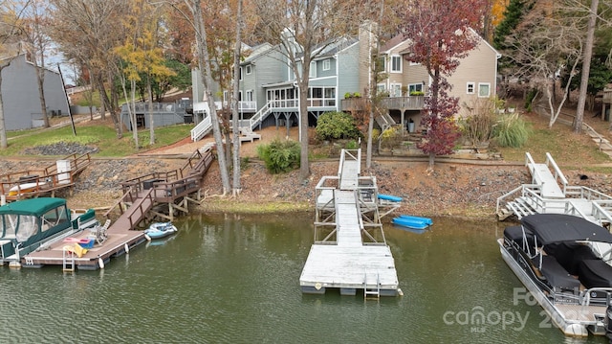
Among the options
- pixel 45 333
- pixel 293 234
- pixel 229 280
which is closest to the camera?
pixel 45 333

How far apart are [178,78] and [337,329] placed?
44.3 meters

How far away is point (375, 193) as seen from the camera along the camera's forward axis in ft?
64.2

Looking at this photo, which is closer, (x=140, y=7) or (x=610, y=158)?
(x=610, y=158)

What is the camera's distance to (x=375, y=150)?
26.9 metres

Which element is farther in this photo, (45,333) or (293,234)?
(293,234)

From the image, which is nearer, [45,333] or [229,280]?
[45,333]

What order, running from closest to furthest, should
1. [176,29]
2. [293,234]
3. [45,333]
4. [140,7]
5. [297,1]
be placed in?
[45,333], [293,234], [297,1], [140,7], [176,29]

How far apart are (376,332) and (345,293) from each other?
6.66 ft

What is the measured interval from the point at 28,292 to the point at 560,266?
17.3 meters

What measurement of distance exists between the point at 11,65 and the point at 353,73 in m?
37.8

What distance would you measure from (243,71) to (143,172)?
1732cm

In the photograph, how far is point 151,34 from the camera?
30062 mm

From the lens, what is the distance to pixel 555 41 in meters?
28.5

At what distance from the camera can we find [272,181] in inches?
1003

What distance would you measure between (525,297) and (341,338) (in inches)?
249

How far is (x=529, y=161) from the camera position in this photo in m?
22.9

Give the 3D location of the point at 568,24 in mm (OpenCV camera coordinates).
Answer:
(19668, -11034, 29891)

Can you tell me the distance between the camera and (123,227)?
18.8m

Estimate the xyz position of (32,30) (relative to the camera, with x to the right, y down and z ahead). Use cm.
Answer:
(-2650, -1369, 3859)

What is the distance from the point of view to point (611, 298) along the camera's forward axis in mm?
10641

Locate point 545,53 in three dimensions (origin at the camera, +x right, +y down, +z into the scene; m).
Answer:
(16.71, -8.27, 27.83)

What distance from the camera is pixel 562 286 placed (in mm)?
11266
